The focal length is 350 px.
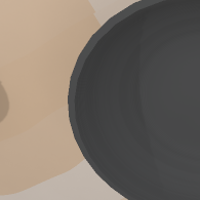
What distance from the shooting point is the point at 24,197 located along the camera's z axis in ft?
0.863

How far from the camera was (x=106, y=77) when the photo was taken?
17.5cm

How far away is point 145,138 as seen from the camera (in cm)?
19.8

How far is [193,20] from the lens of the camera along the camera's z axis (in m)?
0.154

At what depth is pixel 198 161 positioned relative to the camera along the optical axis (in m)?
0.198

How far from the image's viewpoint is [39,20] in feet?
0.622

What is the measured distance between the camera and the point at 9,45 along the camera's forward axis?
0.662 feet
